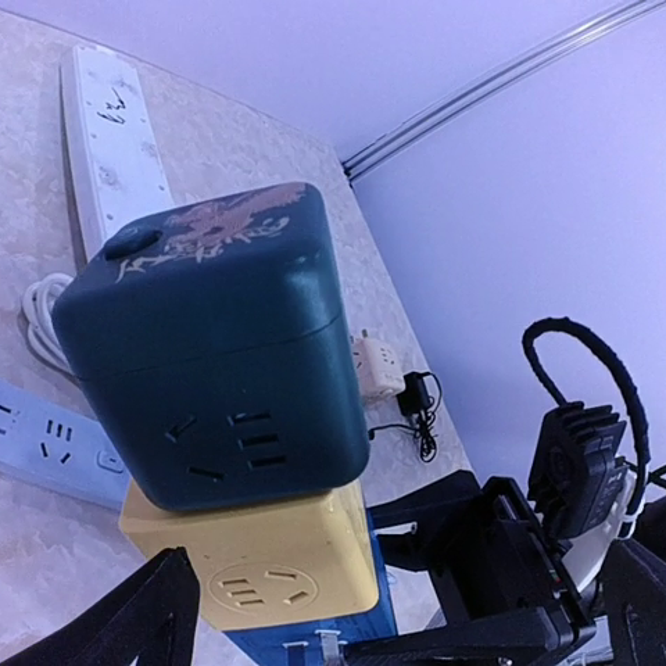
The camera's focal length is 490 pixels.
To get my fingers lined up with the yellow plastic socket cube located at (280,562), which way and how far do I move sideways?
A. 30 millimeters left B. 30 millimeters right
A

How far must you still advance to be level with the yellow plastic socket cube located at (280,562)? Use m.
0.016 meters

